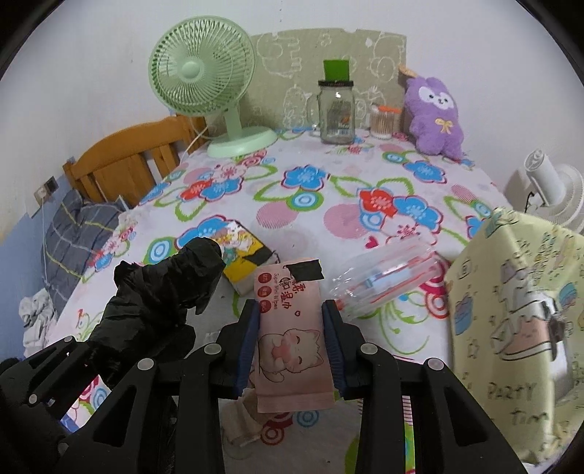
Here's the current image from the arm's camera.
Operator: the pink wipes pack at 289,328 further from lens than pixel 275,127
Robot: No.
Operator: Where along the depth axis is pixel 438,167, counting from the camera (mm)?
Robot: Its depth is about 343 millimeters.
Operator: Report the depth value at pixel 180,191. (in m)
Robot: Looks like 0.367 meters.
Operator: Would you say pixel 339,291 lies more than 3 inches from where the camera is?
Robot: Yes.
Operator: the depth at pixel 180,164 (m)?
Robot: Roughly 0.471 meters from the viewpoint.
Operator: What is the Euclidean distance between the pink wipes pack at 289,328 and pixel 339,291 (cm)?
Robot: Roughly 8.2 centimeters.
